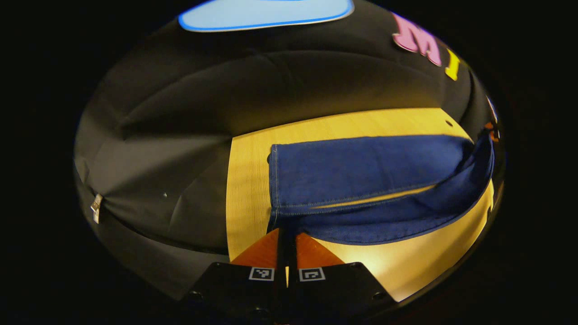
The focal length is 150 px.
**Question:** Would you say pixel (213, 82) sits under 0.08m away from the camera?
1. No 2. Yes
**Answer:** 1

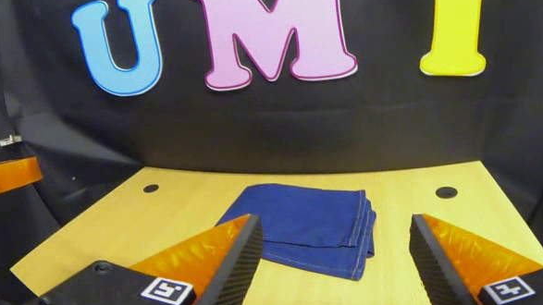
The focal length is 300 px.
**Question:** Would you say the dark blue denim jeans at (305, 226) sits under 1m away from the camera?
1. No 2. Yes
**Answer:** 2

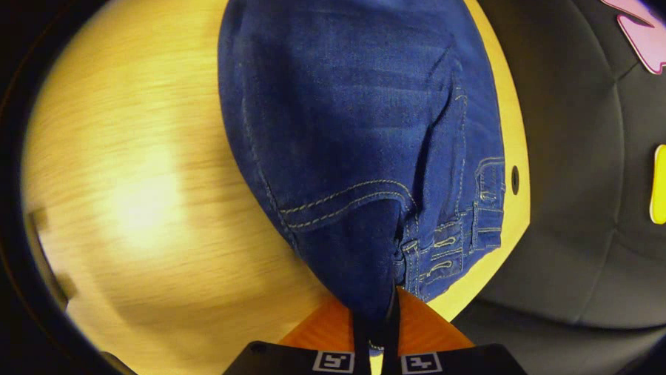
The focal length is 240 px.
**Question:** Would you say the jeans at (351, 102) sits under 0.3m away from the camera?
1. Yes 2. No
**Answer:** 1

